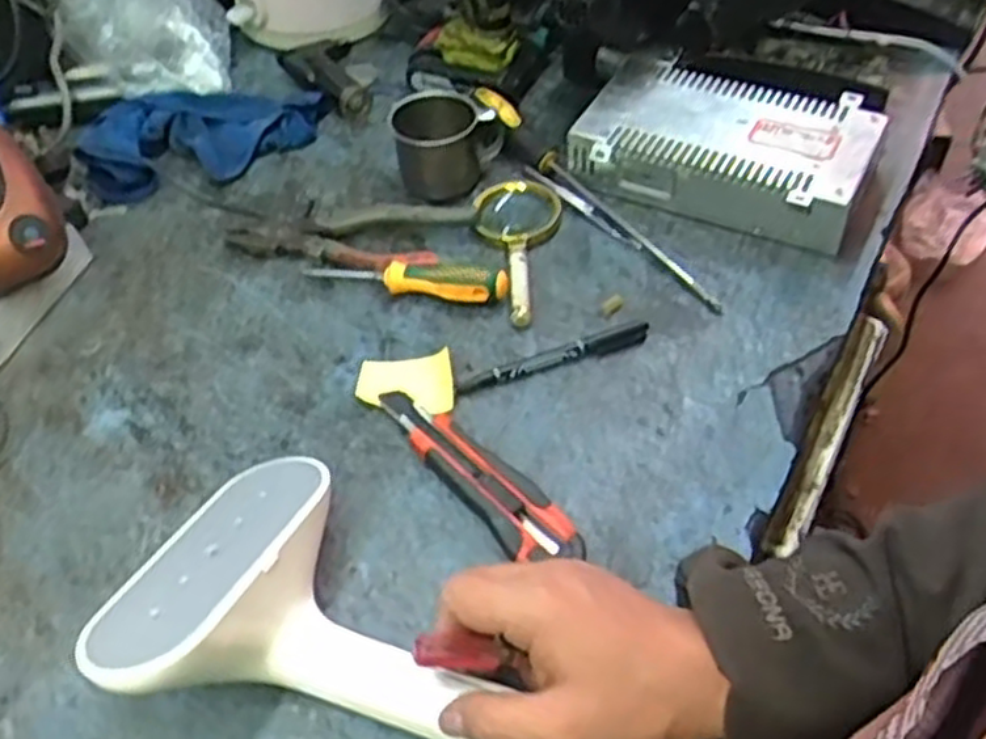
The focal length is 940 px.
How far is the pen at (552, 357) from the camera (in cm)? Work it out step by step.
Opposite edges: (455, 389), (649, 329)
Actual span across the line of sight ≈ 13.5 cm
Apparent span = √((649 − 455)² + (389 − 329)²) = 203 px
Depth = focal length × actual span / apparent span = 940 × 13.5 / 203 = 62.5 cm
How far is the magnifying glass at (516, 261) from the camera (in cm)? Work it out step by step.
Opposite edges: (550, 189), (511, 324)
Actual span across the line of sight ≈ 10.5 cm
Apparent span = √((550 − 511)² + (324 − 189)²) = 141 px
Depth = focal length × actual span / apparent span = 940 × 10.5 / 141 = 70.0 cm
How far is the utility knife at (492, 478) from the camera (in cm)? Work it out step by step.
Opposite edges: (394, 392), (561, 557)
Actual span across the line of sight ≈ 14.3 cm
Apparent span = √((561 − 394)² + (557 − 392)²) = 235 px
Depth = focal length × actual span / apparent span = 940 × 14.3 / 235 = 57.2 cm
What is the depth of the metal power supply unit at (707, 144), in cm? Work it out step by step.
Opposite edges: (592, 101), (866, 177)
Actual span across the line of sight ≈ 22.4 cm
Apparent span = √((866 − 592)² + (177 − 101)²) = 284 px
Depth = focal length × actual span / apparent span = 940 × 22.4 / 284 = 74.1 cm
